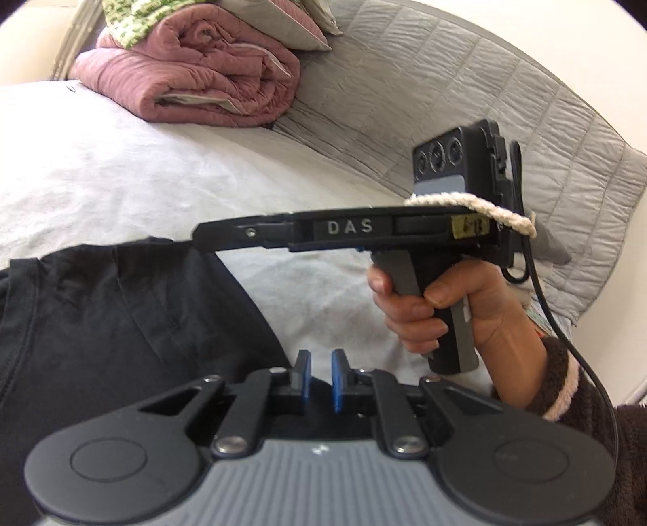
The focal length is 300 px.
how far is it the grey quilted cover at (445, 101) to the black shirt at (121, 324)
Reply in plain English. -> approx 33.9 in
how far is it the white bed sheet at (121, 169) to the folded pink quilt at (201, 80)
Reply in plain English. -> approx 15.7 in
how far is it pixel (472, 112) to pixel (461, 78)
Reply in plain English. -> approx 4.7 in
how far is it pixel (511, 318) to pixel (403, 198)
Reply in plain English. -> approx 21.7 in
